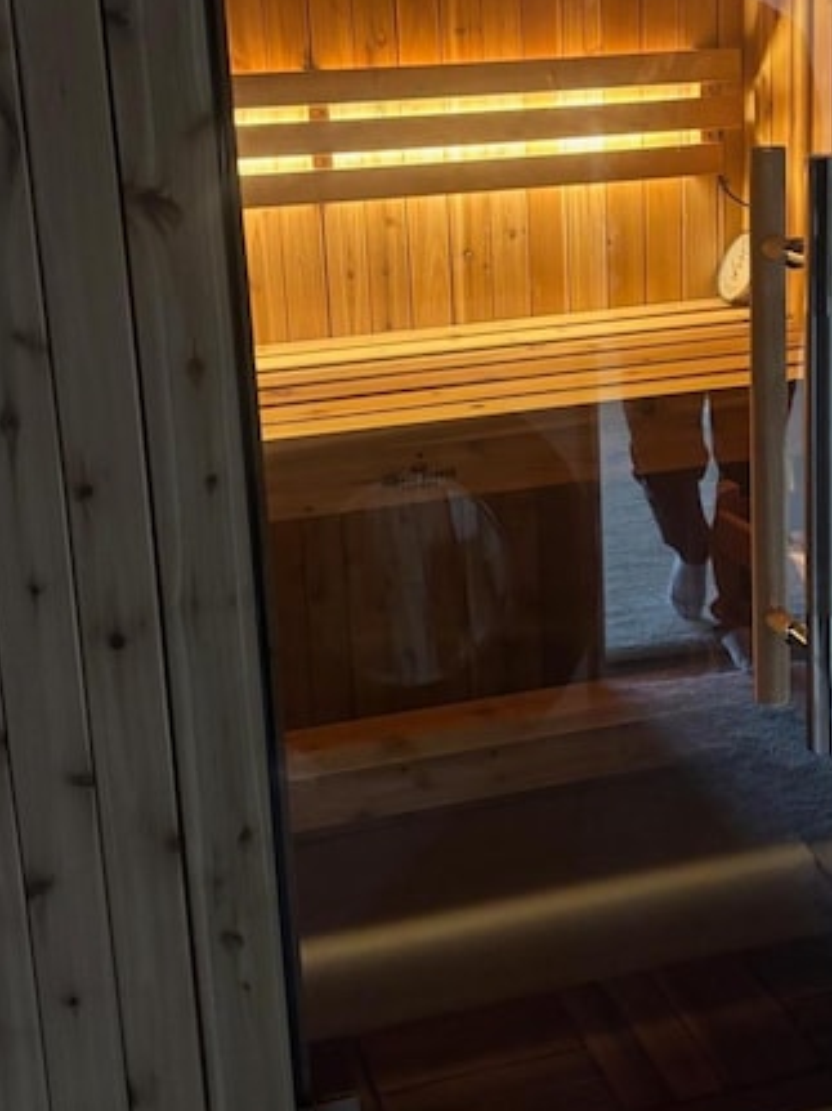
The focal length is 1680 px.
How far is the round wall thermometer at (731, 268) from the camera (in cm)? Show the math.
Opposite edges: (737, 235), (736, 305)
Physical size ≈ 8.3 cm
Size in the image = √((737 − 736)² + (305 − 235)²) = 70 px
Depth = focal length × physical size ÷ size in the image = 1680 × 8.3 ÷ 70 = 199.2 cm
